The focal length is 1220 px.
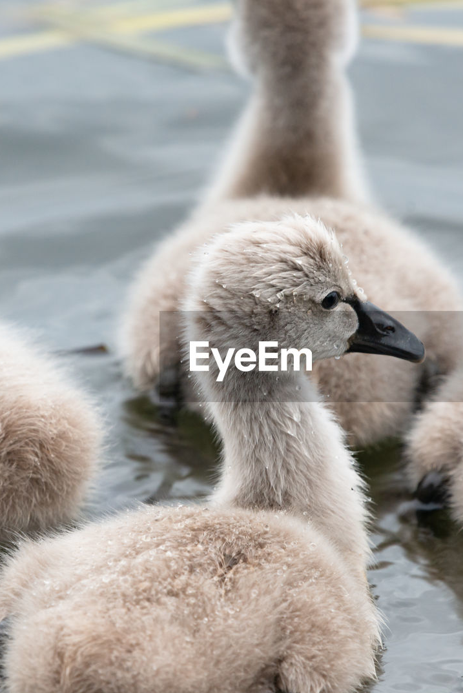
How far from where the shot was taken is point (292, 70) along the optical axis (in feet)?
15.9

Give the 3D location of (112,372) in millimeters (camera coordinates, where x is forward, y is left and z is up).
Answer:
(4671, 455, -100)

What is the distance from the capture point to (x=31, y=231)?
18.7 ft

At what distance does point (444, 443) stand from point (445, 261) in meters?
1.95

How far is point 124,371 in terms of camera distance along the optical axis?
4.60 meters

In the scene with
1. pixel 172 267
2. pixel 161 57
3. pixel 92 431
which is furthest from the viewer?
pixel 161 57

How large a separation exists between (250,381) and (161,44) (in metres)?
4.64

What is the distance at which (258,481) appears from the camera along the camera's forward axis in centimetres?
317

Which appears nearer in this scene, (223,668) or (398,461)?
(223,668)

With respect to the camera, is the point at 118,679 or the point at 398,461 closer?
the point at 118,679

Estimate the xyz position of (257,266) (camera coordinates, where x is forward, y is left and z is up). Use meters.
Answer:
(3.03, -0.07, 0.20)

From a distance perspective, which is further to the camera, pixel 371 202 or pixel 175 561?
pixel 371 202

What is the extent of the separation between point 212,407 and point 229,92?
4.01 m

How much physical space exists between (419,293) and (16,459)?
153 cm

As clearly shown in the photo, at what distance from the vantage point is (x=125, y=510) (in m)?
3.28

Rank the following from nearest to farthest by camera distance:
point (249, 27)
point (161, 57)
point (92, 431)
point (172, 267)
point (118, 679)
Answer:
point (118, 679) < point (92, 431) < point (172, 267) < point (249, 27) < point (161, 57)

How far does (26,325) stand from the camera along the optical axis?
4.99 m

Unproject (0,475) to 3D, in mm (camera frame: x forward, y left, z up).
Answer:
(3315, 626, -352)

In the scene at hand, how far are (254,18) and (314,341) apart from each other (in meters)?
2.16

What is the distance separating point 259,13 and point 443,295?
1.46 metres

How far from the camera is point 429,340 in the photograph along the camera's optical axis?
4182mm

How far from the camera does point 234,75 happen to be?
281 inches

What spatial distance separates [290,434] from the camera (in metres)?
3.18
